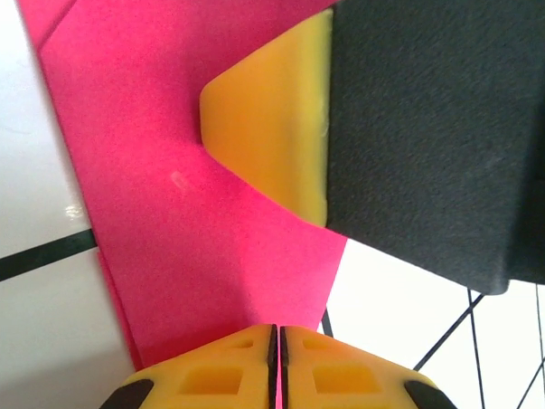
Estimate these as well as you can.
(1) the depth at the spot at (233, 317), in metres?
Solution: ~0.094 metres
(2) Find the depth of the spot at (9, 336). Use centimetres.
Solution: ~6.5 centimetres
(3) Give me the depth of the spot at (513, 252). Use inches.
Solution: ~2.4 inches
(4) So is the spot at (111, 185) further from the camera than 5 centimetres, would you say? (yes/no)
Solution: yes
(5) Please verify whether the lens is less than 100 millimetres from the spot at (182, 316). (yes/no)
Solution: yes
